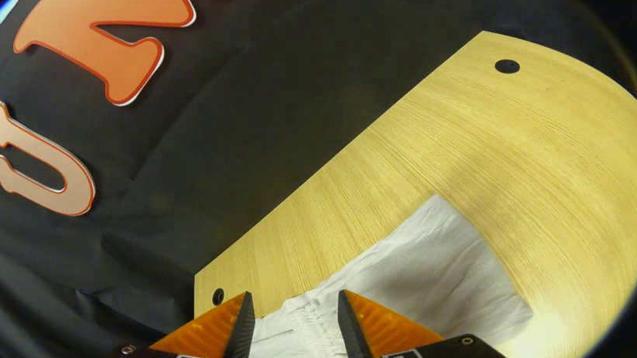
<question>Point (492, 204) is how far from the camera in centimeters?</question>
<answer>23.4 centimetres.</answer>
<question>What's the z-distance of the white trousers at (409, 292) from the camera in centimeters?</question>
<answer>22.4 centimetres.</answer>
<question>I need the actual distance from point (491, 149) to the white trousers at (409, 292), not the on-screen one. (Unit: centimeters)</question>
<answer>23.4 centimetres.</answer>
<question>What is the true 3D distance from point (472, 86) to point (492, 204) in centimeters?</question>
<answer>25.7 centimetres.</answer>
